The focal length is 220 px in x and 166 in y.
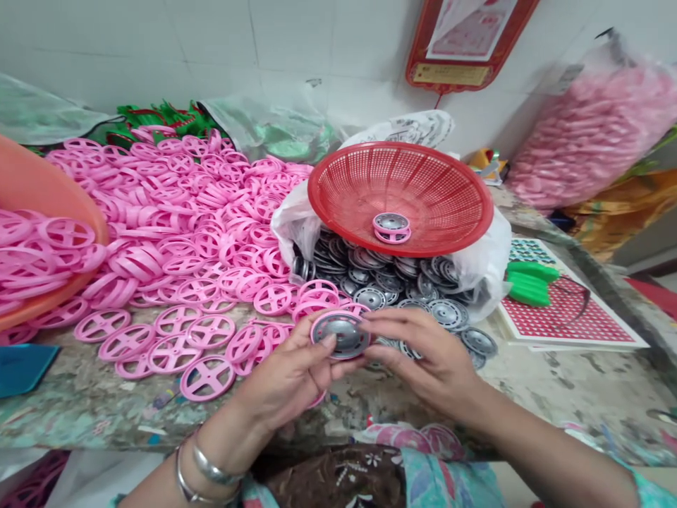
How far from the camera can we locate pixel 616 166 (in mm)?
791

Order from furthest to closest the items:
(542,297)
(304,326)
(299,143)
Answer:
1. (299,143)
2. (542,297)
3. (304,326)

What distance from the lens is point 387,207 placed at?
0.447 meters

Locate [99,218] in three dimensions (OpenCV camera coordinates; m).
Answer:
(-0.424, -0.084, 0.375)

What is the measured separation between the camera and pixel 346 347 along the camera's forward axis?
235 millimetres

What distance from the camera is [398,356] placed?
184 mm

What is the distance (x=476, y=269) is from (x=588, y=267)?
0.410 meters

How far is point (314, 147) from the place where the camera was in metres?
0.719

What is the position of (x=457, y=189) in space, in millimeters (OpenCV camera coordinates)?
(216, -157, 406)

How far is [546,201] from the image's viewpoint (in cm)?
90.6

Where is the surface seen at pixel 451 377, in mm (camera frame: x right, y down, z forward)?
(87, 126, 172)

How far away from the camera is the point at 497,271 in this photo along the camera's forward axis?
368 mm

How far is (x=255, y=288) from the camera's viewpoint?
36.8 cm

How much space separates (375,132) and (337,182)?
0.324 metres

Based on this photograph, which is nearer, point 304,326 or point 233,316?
point 304,326

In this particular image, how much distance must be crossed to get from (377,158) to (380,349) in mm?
424

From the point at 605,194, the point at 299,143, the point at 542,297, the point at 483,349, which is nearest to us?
the point at 483,349

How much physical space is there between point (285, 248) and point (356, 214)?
164 millimetres

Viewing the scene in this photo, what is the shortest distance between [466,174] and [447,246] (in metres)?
0.196

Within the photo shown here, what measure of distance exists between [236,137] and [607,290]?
1048mm

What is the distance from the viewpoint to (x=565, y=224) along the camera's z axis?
3.675 ft

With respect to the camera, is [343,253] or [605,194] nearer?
[343,253]

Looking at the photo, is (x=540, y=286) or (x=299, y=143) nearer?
(x=540, y=286)
